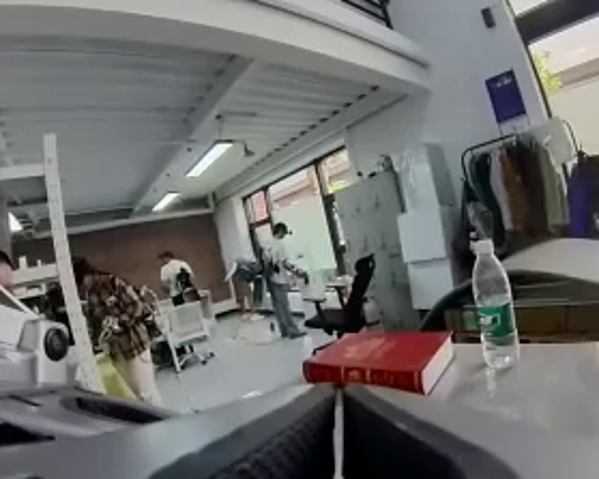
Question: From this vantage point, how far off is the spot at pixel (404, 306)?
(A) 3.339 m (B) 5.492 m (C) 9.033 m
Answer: (A)

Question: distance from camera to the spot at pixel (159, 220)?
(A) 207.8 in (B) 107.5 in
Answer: (A)

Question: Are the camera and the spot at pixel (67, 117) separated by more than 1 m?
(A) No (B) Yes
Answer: (B)

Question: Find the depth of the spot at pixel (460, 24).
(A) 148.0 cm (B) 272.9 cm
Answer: (B)

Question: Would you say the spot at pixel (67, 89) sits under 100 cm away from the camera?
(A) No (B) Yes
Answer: (A)

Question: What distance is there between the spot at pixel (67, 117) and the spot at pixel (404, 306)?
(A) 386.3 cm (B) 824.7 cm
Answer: (A)

